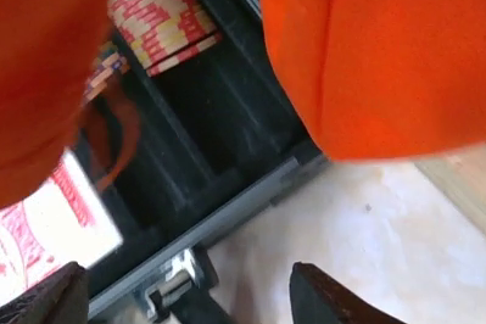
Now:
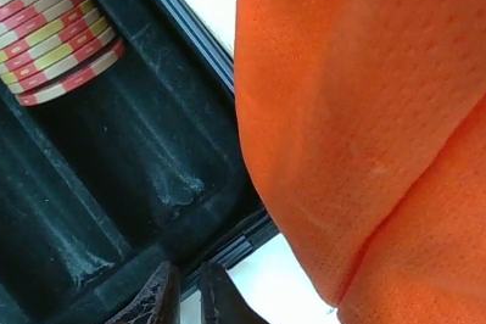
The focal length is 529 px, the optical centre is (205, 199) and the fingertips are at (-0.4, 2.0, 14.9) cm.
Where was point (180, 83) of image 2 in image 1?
[257, 56]
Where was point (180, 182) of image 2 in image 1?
[260, 137]
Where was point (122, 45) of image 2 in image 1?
[220, 34]
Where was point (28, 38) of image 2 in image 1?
[157, 27]
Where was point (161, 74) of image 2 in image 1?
[245, 52]
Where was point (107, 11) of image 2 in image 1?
[212, 12]
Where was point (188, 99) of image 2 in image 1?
[263, 69]
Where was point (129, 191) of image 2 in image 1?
[226, 149]
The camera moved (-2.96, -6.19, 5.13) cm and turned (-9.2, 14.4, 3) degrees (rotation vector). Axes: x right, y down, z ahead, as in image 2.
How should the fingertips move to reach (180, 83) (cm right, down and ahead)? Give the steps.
In image 1: (257, 56)
Lens distortion: small
Without the rotation = (257, 56) rotated by (9.2, -14.4, -3) degrees = (112, -41)
Disparity in y = -41 − 83 = -124 px
Pixels from centre = -41 − 199 = -240 px
Depth = (focal length × move down − pixels from centre × move ahead) ÷ disparity = (529 × (-6.19) − (-240) × 5.13) ÷ (-124) = (-3274.51 − (-1231.2)) ÷ (-124) = -2043.31 ÷ (-124) = 16.5 cm
Right of the camera = (x − centre x) × depth ÷ focal length = (180 − 205) × 16.5 ÷ 529 = -0.8 cm
Down from the camera = (y − centre y) × depth ÷ focal length = (83 − 199) × 16.5 ÷ 529 = -3.6 cm
Offset = (right, down, depth) − fingertips = (-0.8, -3.6, 16.5) − (-0.4, 2.0, 14.9) = (-0.4, -5.6, 1.6) cm
Is that point where the fingertips would close? no
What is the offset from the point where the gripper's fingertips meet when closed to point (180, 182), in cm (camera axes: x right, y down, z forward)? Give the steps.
In image 1: (260, 137)
Lens distortion: small
Without the rotation = (260, 137) rotated by (9.2, -14.4, -3) degrees = (120, 48)
Disparity in y = 48 − 182 = -134 px
Pixels from centre = 48 − 199 = -151 px
Depth = (focal length × move down − pixels from centre × move ahead) ÷ disparity = (529 × (-6.19) − (-151) × 5.13) ÷ (-134) = (-3274.51 − (-774.63)) ÷ (-134) = -2499.88 ÷ (-134) = 18.7 cm
Right of the camera = (x − centre x) × depth ÷ focal length = (180 − 205) × 18.7 ÷ 529 = -0.9 cm
Down from the camera = (y − centre y) × depth ÷ focal length = (182 − 199) × 18.7 ÷ 529 = -0.6 cm
Offset = (right, down, depth) − fingertips = (-0.9, -0.6, 18.7) − (-0.4, 2.0, 14.9) = (-0.5, -2.6, 3.8) cm
Is that point where the fingertips would close? no
